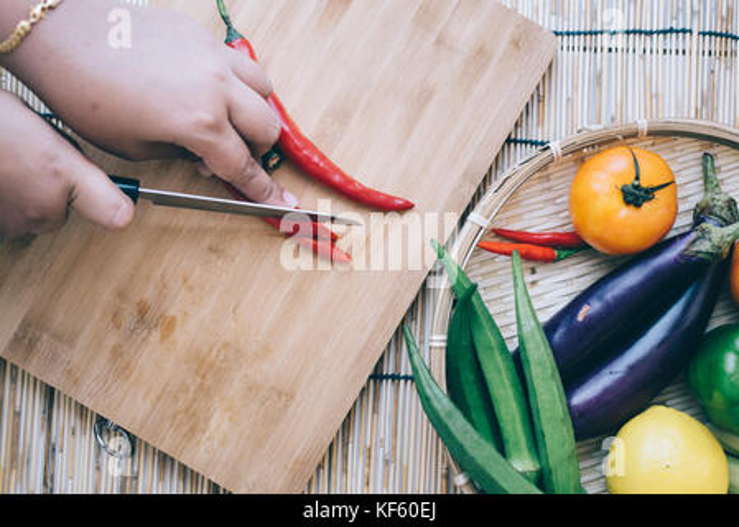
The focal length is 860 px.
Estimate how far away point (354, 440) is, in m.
0.54
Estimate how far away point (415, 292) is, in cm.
52.7
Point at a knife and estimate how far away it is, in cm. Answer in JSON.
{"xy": [219, 203], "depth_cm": 50.3}
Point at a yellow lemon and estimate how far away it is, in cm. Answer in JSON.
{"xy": [665, 457], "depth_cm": 46.0}
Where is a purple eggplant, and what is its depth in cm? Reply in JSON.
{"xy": [644, 361], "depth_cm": 48.9}
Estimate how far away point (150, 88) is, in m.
0.47
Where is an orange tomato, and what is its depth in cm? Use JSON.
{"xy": [624, 200], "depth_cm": 48.0}
